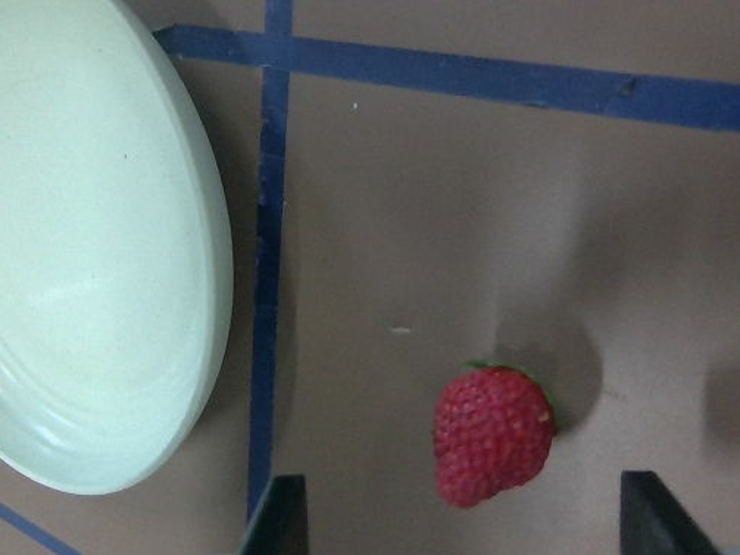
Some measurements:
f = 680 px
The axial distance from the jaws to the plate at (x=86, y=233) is 95 mm.
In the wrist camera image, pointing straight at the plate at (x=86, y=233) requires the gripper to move up.
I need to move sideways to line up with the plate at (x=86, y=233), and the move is 132 mm to the left.
